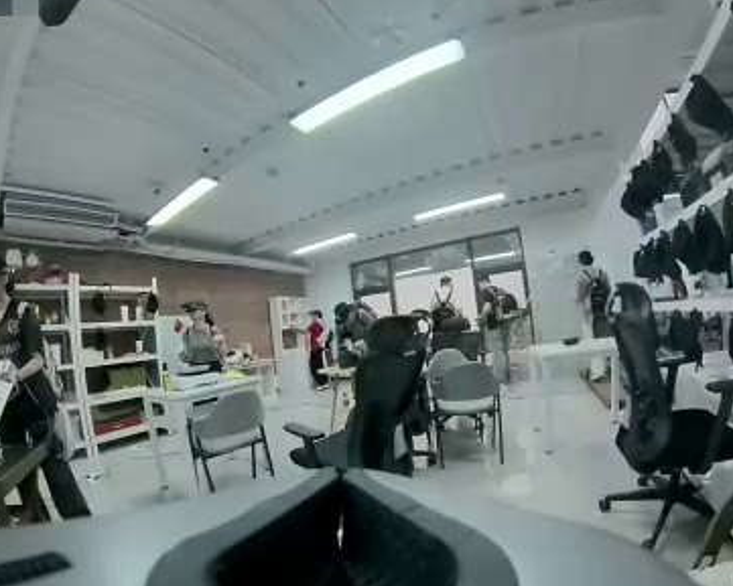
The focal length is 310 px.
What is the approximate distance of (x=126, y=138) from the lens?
206.9 cm

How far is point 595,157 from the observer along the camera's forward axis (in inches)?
119.04

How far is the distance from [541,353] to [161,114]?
3494mm

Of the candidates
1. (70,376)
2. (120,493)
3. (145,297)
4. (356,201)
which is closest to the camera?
(120,493)

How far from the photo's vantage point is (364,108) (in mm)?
2435

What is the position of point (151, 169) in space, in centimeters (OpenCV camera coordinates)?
(-214.8, -130.5, 259.5)

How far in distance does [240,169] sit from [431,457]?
10.136 feet

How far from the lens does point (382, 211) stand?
182.34 inches

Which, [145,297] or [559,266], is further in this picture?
[559,266]

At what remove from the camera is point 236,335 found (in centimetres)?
482.9

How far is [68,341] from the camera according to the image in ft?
8.12

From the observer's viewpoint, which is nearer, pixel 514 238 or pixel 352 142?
pixel 352 142

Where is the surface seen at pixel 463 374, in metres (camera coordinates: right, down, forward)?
(0.660, 0.536, 1.961)

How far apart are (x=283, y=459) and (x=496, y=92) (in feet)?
12.06

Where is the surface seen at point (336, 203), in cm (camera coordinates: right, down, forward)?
(-42.9, -129.4, 432.9)

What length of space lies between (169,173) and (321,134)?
1.64 m

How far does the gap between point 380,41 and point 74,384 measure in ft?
13.65

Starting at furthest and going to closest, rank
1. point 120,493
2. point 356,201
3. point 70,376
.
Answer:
1. point 356,201
2. point 70,376
3. point 120,493

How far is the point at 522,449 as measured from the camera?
2.11 meters

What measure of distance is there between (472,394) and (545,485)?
75.6 centimetres

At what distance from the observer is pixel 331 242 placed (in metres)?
4.76

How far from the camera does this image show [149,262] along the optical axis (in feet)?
12.55

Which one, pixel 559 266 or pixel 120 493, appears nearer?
pixel 120 493
